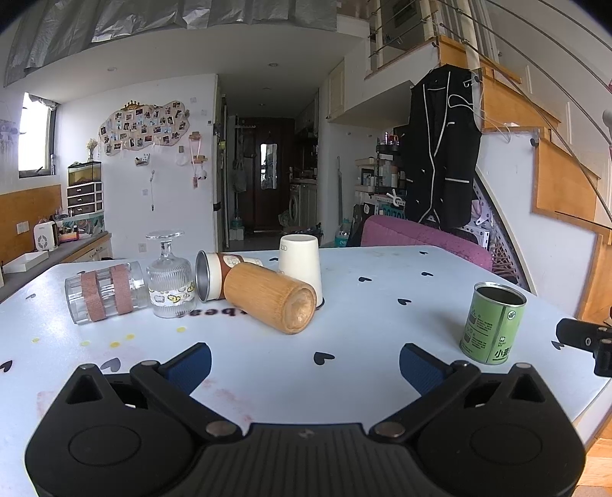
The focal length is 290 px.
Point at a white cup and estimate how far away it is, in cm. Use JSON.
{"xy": [298, 254], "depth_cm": 40.4}
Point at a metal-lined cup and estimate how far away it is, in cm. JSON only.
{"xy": [498, 306], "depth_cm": 26.7}
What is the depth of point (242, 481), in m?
0.043
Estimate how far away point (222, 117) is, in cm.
269.0
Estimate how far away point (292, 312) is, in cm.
36.5
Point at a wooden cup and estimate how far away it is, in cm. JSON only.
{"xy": [281, 301], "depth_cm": 33.3}
